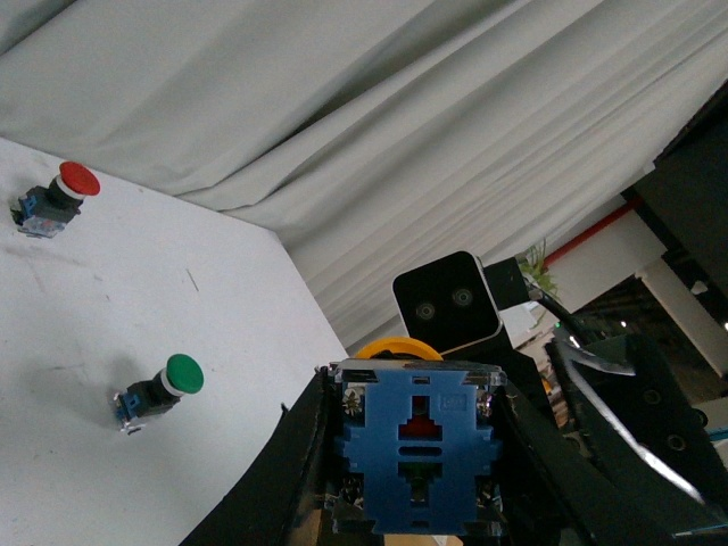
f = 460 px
The point at (299,243) is more remote from the camera than the red-capped button near (57,196) by 60.0 centimeters.
The distance from the camera to the point at (549,427) is 8.1 centimeters.
distance from the red-capped button near (57,196) to the point at (261,123) is roughly 29.4 centimeters
Depth-wise, of the point at (361,236) and the point at (206,178), the nearer is the point at (206,178).
The depth of the point at (352,398) is 8.6 centimeters.
